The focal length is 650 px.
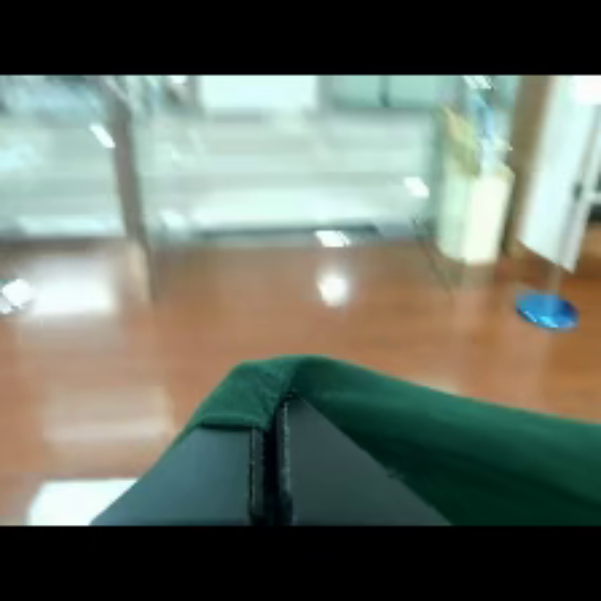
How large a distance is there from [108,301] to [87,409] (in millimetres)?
332

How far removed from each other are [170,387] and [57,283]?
0.463 metres

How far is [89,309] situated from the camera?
1311 mm

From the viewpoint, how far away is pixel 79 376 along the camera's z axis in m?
1.133

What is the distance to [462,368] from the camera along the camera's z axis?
1.141 metres

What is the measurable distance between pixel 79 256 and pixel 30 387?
1.566 ft

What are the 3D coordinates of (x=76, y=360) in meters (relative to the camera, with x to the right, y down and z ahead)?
(-0.370, 0.091, 1.172)

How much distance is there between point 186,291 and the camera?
1.371 metres

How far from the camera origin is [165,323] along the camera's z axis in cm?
127.1

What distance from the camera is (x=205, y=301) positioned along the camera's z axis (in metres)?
1.333

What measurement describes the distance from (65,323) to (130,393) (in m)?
0.274

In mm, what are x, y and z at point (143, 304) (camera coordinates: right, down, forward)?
(-281, -13, 1328)

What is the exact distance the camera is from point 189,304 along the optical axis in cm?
132.6

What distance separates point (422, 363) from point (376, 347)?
90 mm

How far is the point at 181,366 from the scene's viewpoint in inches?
45.44

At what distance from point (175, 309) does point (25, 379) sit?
0.320 meters

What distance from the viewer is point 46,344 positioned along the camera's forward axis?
3.983 feet

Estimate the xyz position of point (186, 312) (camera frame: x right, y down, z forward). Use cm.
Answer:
(-18.9, 0.3, 130.1)
